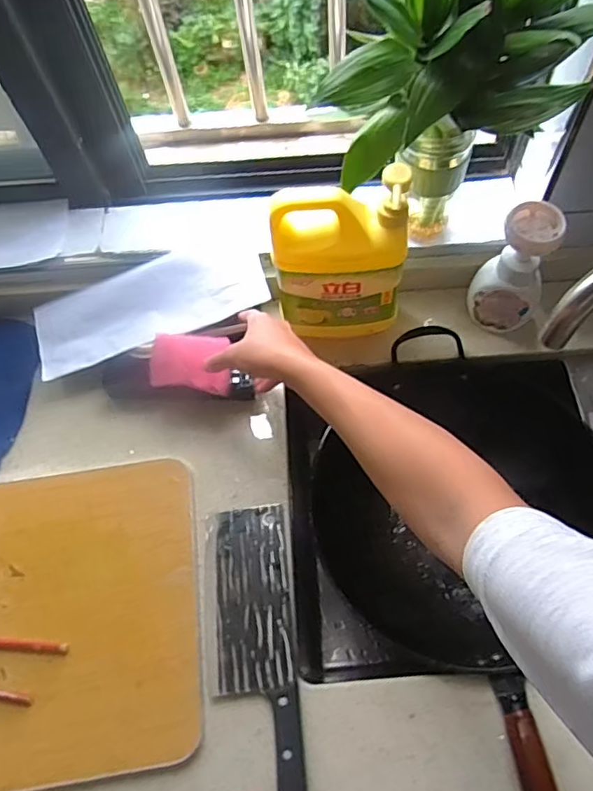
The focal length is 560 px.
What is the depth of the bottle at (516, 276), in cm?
66.4
